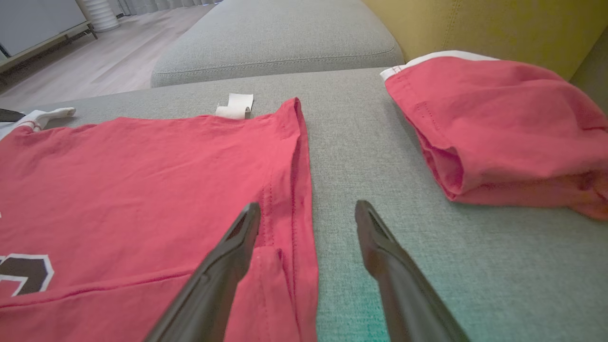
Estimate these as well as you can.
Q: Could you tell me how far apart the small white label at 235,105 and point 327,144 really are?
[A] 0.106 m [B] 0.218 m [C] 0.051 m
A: A
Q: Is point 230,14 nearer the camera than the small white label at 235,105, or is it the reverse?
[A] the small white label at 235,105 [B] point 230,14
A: A
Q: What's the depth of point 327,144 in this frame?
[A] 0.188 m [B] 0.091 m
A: A
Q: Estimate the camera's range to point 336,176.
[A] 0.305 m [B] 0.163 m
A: B
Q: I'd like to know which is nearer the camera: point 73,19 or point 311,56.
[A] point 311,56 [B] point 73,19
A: A
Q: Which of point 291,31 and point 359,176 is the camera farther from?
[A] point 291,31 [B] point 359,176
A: A
